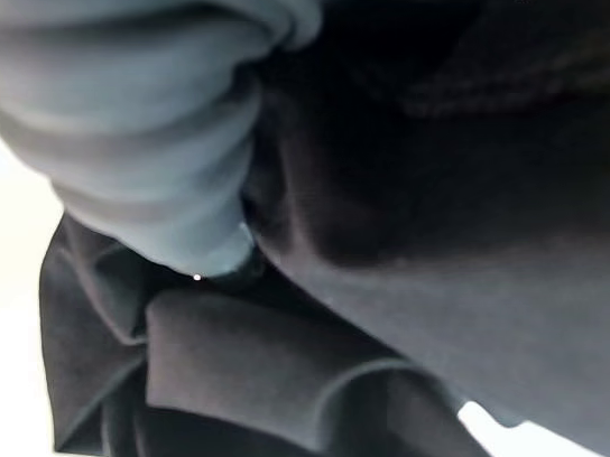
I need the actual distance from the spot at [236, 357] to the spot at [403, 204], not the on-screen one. 4.9 centimeters.
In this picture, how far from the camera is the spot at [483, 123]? 6.1 centimeters.
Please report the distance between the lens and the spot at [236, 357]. 7.8 centimeters.
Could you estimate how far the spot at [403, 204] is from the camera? 6.0 centimeters.
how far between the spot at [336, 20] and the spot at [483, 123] 3.4 centimeters.
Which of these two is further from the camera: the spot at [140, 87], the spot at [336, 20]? The spot at [336, 20].
